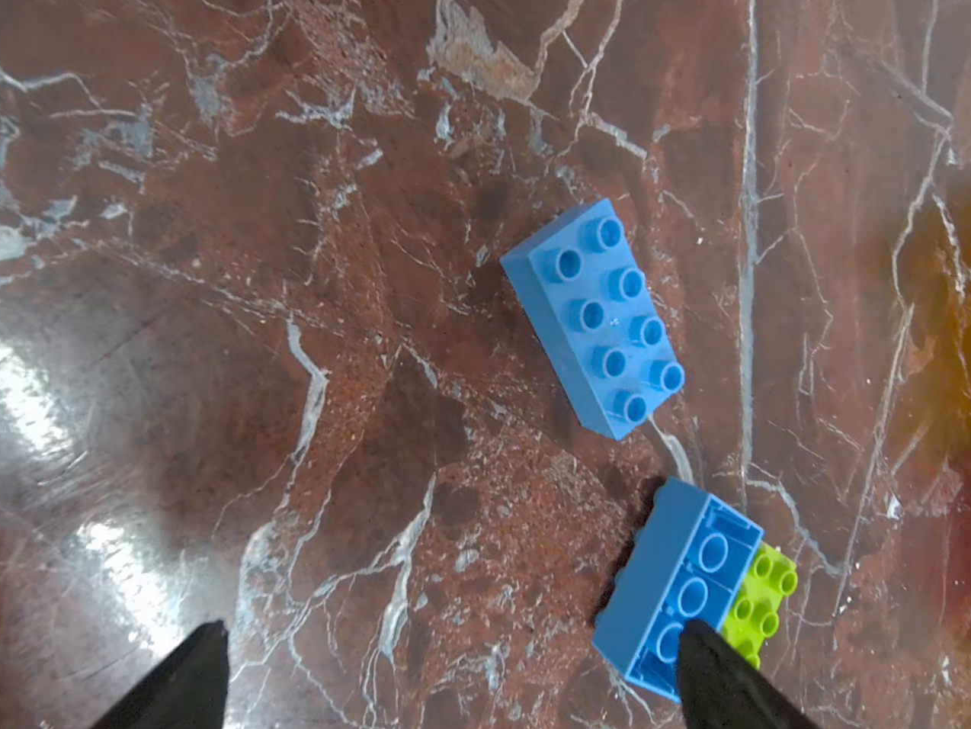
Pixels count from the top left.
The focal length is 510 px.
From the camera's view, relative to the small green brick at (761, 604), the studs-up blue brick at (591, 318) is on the left.
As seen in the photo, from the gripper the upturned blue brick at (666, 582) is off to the right.
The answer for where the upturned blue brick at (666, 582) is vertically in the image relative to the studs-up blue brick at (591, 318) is down.
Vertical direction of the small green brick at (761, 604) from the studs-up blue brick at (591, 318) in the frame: down
